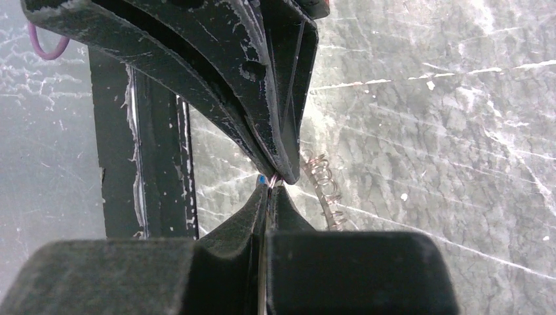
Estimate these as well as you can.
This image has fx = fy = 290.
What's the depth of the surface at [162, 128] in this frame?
32.4 centimetres, roughly.
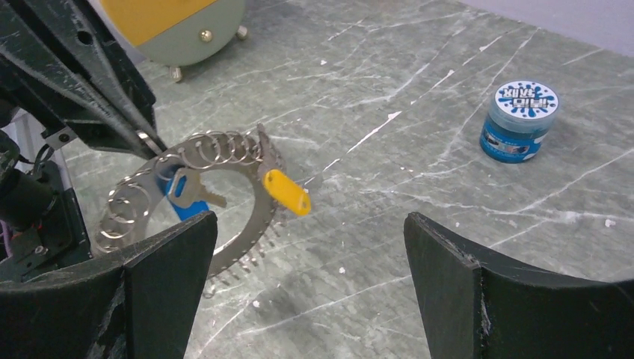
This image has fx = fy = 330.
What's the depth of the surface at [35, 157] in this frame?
54.5 centimetres, roughly.
